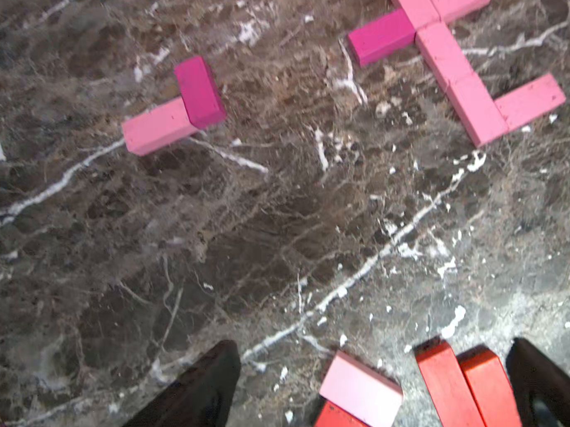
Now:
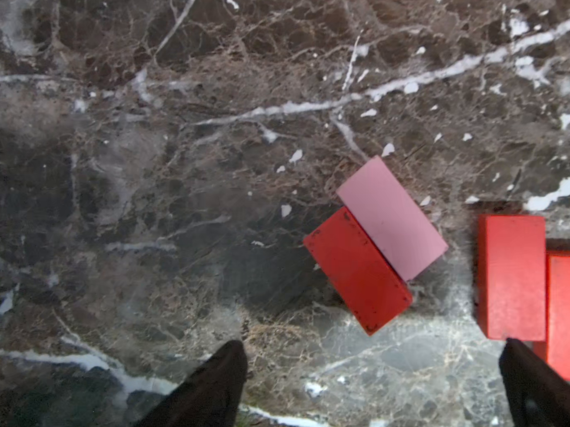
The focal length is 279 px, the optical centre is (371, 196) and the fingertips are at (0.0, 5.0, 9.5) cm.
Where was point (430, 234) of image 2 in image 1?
[389, 393]
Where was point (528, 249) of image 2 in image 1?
[451, 374]
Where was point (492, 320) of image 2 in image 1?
out of view
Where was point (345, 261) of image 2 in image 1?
out of view
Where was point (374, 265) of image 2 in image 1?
out of view
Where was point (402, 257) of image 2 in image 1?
[377, 418]
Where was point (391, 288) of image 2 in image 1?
out of view
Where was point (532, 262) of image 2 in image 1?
[457, 382]
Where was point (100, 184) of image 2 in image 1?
out of view
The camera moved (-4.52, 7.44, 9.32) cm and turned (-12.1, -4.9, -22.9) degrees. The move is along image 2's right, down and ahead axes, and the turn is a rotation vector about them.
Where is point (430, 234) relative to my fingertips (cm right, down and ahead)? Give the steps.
Same point in image 1: (389, 393)
Lens distortion: small, but non-square pixels can throw off triangulation
Depth: about 14.5 cm
Right of the camera = (x - centre x) * depth / focal length = (430 - 371) * 14.5 / 279 = 3.1 cm
Down from the camera = (y - centre y) * depth / focal length = (234 - 196) * 14.5 / 279 = 2.0 cm
Offset = (right, down, depth) - fingertips = (3.1, 2.0, 14.5) - (0.0, 5.0, 9.5) = (3.1, -3.0, 5.0) cm
Between the fingers? no
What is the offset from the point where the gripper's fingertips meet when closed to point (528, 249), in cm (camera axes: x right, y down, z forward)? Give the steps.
Same point in image 1: (451, 374)
Lens distortion: small
Corrected for the turn = (451, 374) rotated by (12.1, 4.9, 22.9) degrees = (408, 322)
Disparity in x = 408 - 528 = -120 px
Pixels from centre = 408 - 371 = 37 px
Depth = (focal length * move right - pixels from centre * move ahead) / disparity = (279 * (-4.52) - 37 * 9.32) / (-120) = (-1261.08 - 344.84) / (-120) = -1605.92 / (-120) = 13.4 cm
Right of the camera = (x - centre x) * depth / focal length = (528 - 371) * 13.4 / 279 = 7.5 cm
Down from the camera = (y - centre y) * depth / focal length = (249 - 196) * 13.4 / 279 = 2.5 cm
Offset = (right, down, depth) - fingertips = (7.5, 2.5, 13.4) - (0.0, 5.0, 9.5) = (7.5, -2.5, 3.9) cm
Between the fingers? no
